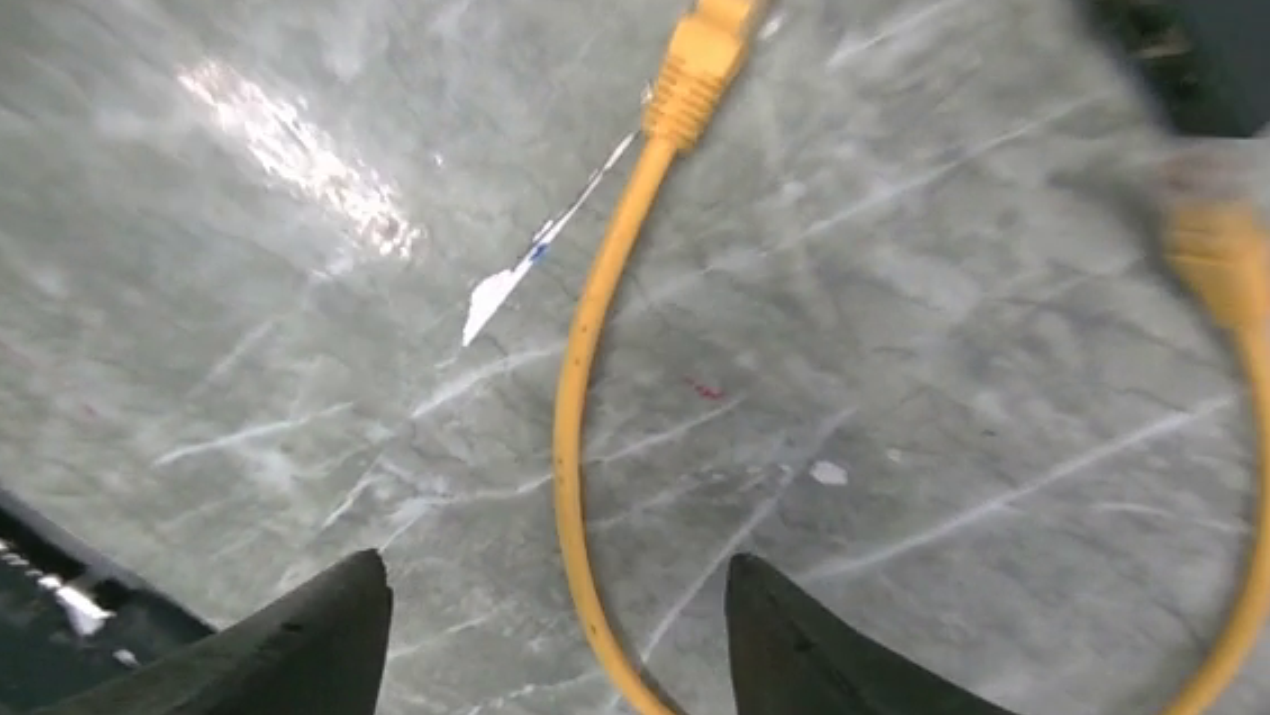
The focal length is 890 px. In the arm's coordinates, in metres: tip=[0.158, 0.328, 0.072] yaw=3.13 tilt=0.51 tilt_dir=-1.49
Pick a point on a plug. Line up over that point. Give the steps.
Plug: at (700, 57)
Going straight down, the gripper lands at: (577, 457)
Offset right in the picture ≈ 0.024 m
Offset up in the picture ≈ 0.082 m
Picture right, in the arm's axes = (cos(yaw), sin(yaw)) = (cos(3.13), sin(3.13)) = (-1.000, 0.012)
Picture up, in the arm's axes = (-sin(yaw), cos(yaw)) = (-0.012, -1.000)
Move = offset right · picture right + offset up · picture up = 0.024 · (-1.000, 0.012) + 0.082 · (-0.012, -1.000) = (-0.025, -0.082) m
New position = tip + move = (0.158, 0.328) + (-0.025, -0.082) = (0.133, 0.246) m
Distance to move = √((-0.025)² + (-0.082)²) = 0.086 m
Already lined up (within 0.02 m)? 0.086 ≥ 0.02, so no
